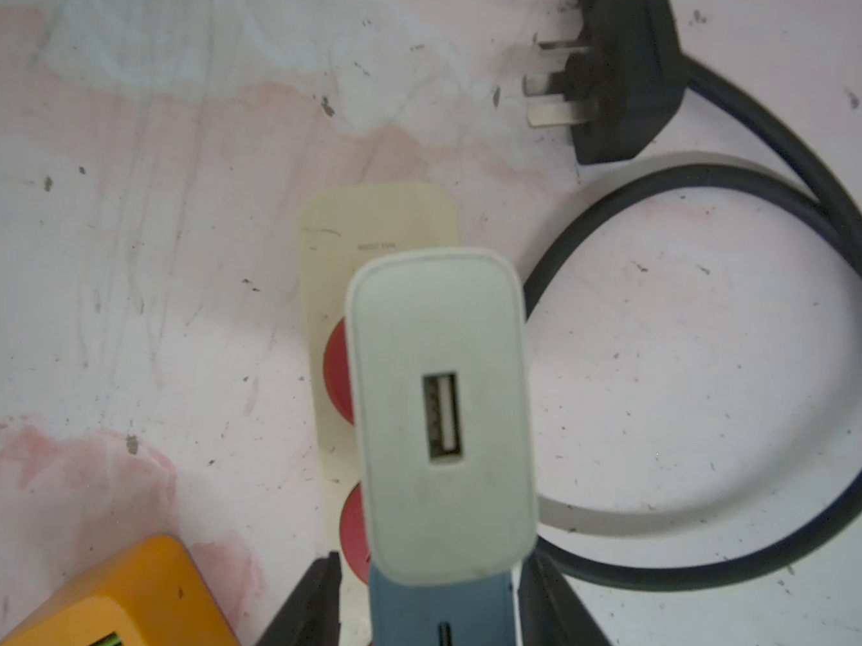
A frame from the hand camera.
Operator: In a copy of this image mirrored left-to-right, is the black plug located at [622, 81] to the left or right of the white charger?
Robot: left
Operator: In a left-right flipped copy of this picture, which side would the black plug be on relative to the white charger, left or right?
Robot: left
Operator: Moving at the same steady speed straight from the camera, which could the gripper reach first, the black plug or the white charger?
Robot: the white charger
